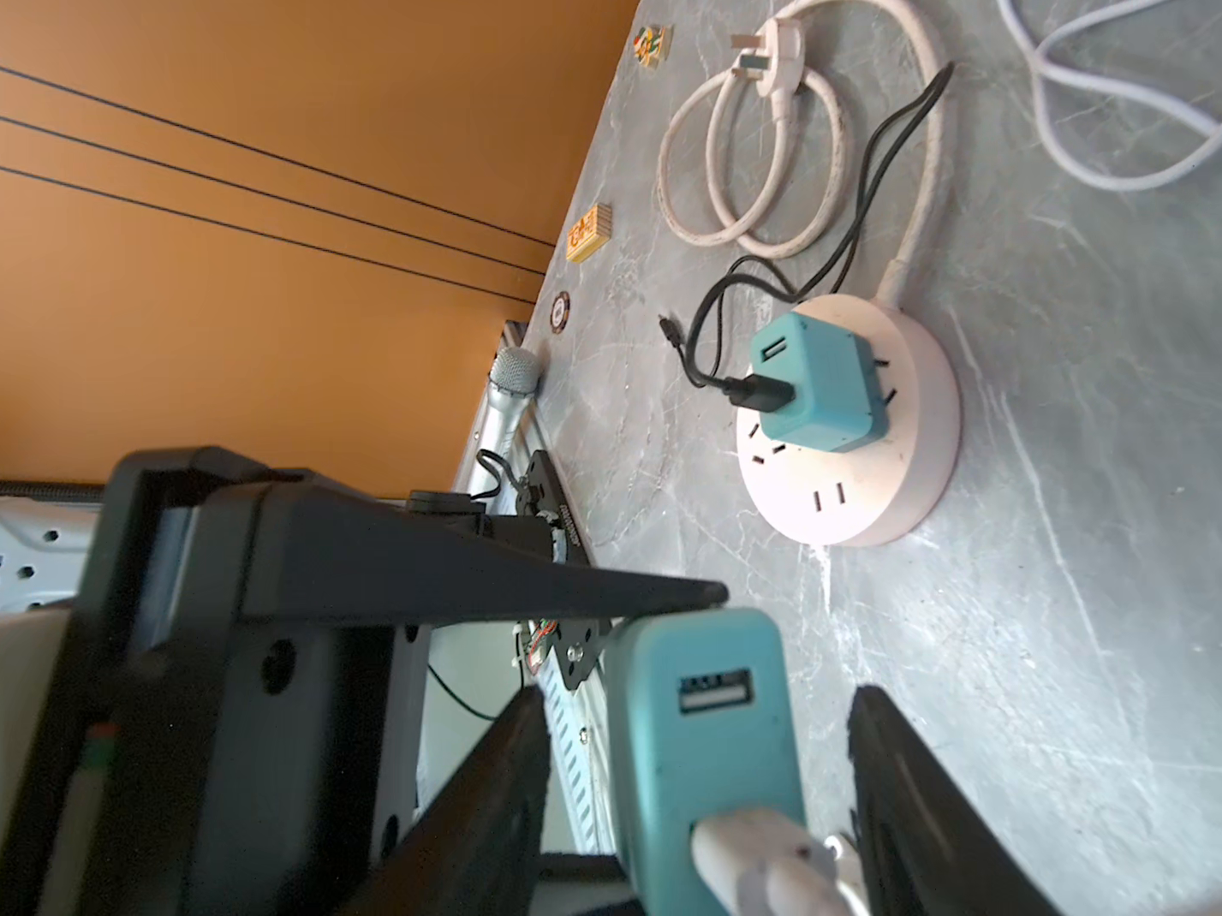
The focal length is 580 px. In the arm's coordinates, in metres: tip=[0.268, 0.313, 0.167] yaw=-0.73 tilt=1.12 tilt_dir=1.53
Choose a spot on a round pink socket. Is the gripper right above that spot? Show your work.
Round pink socket: pixel (873, 502)
Going straight down, the gripper lands at: (690, 713)
Gap right in the image ~ -0.049 m (as if seen from straight overhead; perspective puts the point's pixel right of the landing spot)
Gap up in the image ~ 0.046 m
Image right, in the arm's axes = (cos(yaw), sin(yaw)) = (cos(-0.73), sin(-0.73)) = (0.745, -0.667)
Image up, in the arm's axes = (-sin(yaw), cos(yaw)) = (0.667, 0.745)
Move = gap right * image right + gap up * image up = -0.049 * (0.745, -0.667) + 0.046 * (0.667, 0.745) = (-0.006, 0.067) m
Target = tip + move = (0.268, 0.313) + (-0.006, 0.067) = (0.262, 0.380) m
Length of the move = sqrt((-0.006)**2 + 0.067**2) = 0.067 m
Lined up (within 0.02 m)? 0.067 >= 0.02, so no
